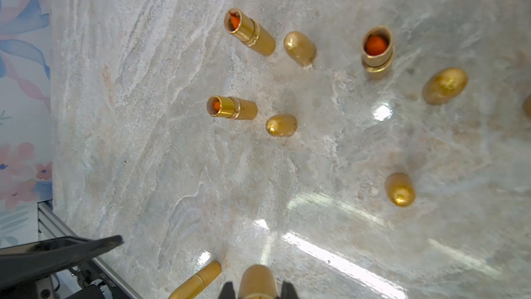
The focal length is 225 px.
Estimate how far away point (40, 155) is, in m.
0.53
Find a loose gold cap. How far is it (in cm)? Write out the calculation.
Position in the image: (400, 189)
Endpoints: (387, 194), (411, 185)
Size in the image = sqrt((411 - 387)**2 + (194 - 185)**2) = 26 px
Real size ~ 1.6 cm
Distance from the camera = focal length * real size / size in the image = 225 * 1.6 / 26 = 13.8 cm
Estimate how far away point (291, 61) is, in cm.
21.0
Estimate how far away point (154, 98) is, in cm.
30.2
